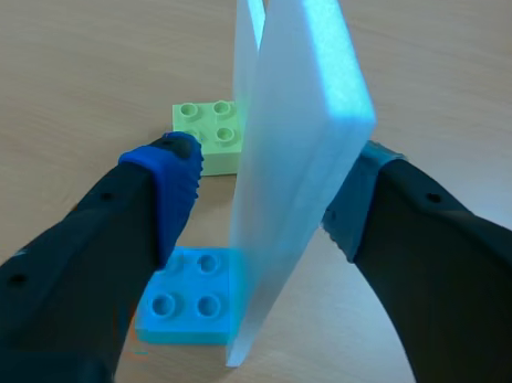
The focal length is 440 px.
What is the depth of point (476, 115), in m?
0.248
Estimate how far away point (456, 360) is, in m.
0.084
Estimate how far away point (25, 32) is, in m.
0.259
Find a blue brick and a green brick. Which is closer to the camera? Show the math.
Blue brick: pixel (183, 309), depth ≈ 15.3 cm
Green brick: pixel (212, 121), depth ≈ 21.4 cm
Depths: 15.3 < 21.4
Closer: blue brick
